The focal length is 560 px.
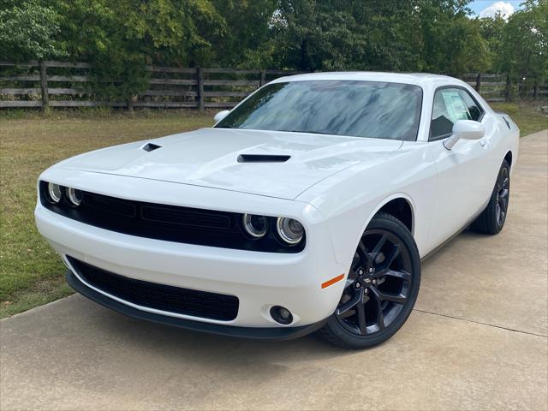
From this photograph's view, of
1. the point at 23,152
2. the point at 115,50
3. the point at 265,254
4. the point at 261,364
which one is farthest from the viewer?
the point at 115,50

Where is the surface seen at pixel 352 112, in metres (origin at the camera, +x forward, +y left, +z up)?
(3.71, -0.52, 0.61)

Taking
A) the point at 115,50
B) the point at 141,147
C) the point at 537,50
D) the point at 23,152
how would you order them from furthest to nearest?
the point at 537,50
the point at 115,50
the point at 23,152
the point at 141,147

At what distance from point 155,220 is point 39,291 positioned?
58.8 inches

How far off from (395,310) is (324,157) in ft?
2.97

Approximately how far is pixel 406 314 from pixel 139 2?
1639 cm

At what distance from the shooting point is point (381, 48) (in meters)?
22.2

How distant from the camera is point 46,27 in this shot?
1449 cm

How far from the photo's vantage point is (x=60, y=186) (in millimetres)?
3014

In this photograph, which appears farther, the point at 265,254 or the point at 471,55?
the point at 471,55

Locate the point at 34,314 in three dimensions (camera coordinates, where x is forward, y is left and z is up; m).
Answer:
(3.26, 1.39, -0.63)

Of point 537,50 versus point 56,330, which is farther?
point 537,50

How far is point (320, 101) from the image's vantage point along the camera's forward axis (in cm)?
391

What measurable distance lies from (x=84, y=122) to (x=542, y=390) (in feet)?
44.4

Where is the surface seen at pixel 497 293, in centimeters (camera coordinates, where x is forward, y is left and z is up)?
(370, -147, -58)

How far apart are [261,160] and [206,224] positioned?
529 millimetres

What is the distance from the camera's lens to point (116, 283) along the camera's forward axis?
111 inches

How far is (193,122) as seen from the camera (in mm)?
15289

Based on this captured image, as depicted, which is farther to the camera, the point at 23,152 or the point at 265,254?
the point at 23,152

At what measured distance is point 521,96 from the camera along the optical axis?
27.7m

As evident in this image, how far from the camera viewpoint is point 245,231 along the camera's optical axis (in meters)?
2.44

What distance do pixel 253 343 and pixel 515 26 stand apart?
91.1ft

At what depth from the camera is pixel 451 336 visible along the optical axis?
3.06 m
